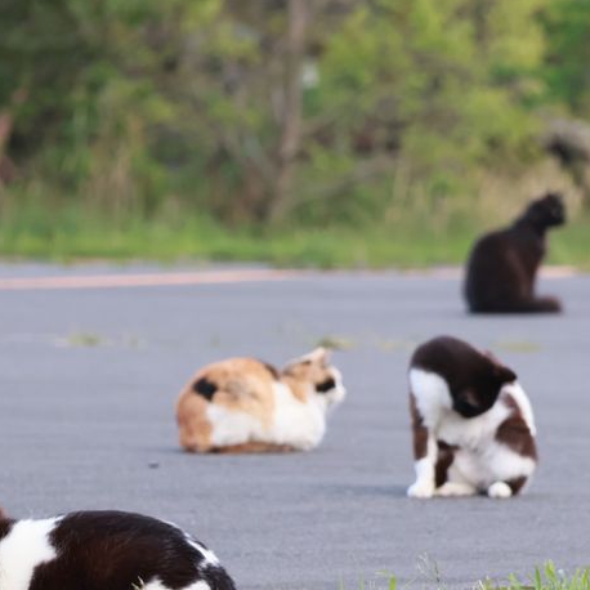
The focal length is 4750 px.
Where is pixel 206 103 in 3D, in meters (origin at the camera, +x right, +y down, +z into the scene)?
(-1.45, -3.13, 77.89)

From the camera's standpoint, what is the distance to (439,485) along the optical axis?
68.1 feet

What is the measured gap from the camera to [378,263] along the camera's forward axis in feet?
194

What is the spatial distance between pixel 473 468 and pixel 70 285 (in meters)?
30.0

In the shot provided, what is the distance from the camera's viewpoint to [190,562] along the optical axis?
44.9ft

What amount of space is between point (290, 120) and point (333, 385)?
5030cm

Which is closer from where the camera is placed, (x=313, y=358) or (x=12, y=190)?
(x=313, y=358)

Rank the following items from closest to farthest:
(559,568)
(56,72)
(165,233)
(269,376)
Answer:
(559,568), (269,376), (165,233), (56,72)

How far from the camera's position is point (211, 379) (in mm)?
23653

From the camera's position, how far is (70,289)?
49399mm

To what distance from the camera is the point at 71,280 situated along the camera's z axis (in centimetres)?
5171

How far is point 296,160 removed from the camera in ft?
248

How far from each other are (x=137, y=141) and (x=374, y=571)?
61001 millimetres

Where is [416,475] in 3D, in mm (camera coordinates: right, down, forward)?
(552, 821, 21546)

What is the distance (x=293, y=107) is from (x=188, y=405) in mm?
50516

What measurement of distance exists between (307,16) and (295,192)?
9.36 ft

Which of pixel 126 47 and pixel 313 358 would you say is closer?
pixel 313 358

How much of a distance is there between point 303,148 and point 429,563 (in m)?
62.1

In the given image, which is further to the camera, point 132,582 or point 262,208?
point 262,208

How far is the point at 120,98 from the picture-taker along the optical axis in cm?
7813

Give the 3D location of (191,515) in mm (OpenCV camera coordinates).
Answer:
(-424, 903, 19416)

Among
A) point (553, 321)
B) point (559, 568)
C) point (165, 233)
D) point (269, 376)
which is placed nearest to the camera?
point (559, 568)

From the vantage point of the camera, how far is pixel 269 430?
2392 centimetres
